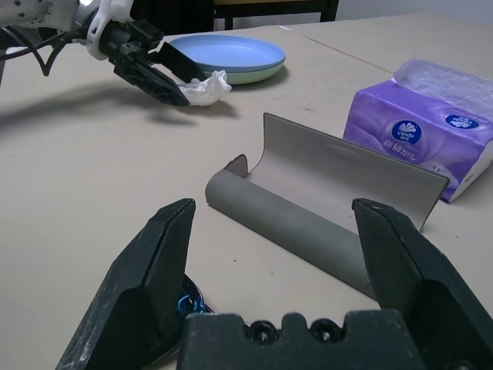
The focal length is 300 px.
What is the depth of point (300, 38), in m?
0.70
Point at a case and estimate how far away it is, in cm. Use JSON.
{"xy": [323, 200], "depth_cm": 26.4}
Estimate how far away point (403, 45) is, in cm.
70.3
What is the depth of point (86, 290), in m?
0.19
